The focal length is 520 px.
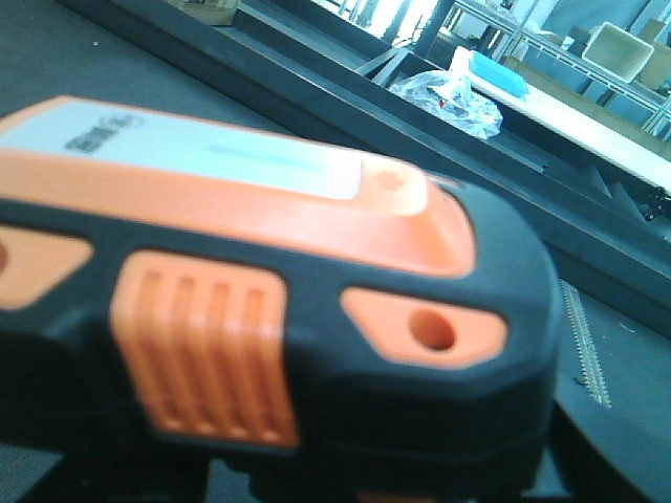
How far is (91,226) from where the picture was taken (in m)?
0.07

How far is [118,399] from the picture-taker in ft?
0.22

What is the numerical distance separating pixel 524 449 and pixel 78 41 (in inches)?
30.26

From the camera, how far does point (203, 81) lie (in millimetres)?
749

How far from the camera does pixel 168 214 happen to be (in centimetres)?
7.6

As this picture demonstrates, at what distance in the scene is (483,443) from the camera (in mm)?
64

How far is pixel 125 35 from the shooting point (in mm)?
742

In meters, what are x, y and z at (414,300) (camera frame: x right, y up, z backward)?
(0.011, -0.009, -0.071)

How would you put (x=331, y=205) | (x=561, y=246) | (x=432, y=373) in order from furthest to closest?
(x=561, y=246) → (x=331, y=205) → (x=432, y=373)

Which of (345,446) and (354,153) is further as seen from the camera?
(354,153)

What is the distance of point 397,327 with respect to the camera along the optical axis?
0.220 ft

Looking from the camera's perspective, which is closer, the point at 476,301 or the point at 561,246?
the point at 476,301

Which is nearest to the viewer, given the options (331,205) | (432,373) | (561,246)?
(432,373)

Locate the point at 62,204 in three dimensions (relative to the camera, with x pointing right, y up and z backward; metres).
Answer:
(-0.038, 0.004, -0.074)

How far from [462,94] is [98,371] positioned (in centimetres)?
147.3

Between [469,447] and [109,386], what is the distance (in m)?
0.04

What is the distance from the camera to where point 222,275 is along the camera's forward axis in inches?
2.83

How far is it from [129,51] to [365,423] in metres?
0.78

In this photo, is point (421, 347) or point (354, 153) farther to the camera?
point (354, 153)

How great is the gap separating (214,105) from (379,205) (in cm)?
67.8

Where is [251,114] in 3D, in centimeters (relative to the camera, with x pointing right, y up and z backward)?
(-11.7, 17.2, -74.1)

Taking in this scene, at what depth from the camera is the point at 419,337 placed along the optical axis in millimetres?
68
